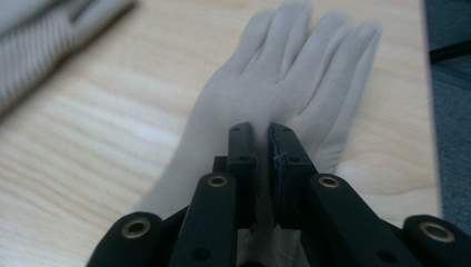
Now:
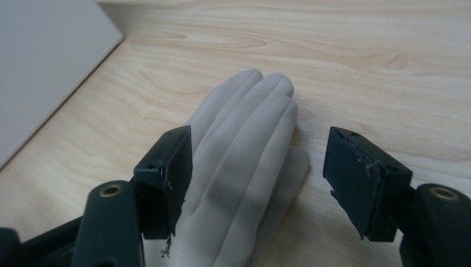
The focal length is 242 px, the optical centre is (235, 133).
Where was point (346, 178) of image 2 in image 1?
on the gripper
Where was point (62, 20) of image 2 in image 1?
out of view
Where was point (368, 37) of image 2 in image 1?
out of view
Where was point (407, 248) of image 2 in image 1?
on the gripper
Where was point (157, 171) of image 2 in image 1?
on the gripper
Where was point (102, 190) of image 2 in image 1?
on the gripper
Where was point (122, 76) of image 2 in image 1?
out of view
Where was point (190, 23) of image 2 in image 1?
out of view
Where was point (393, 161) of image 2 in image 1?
on the gripper
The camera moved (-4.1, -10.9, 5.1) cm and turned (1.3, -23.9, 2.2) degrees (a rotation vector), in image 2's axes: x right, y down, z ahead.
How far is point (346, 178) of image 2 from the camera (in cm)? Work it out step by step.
Match in image 1: it moves with the camera, so can't triangulate
Estimated depth ≈ 8.6 cm
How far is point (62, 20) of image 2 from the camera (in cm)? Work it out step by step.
Match in image 1: out of view, so can't triangulate
Estimated depth ≈ 24.9 cm
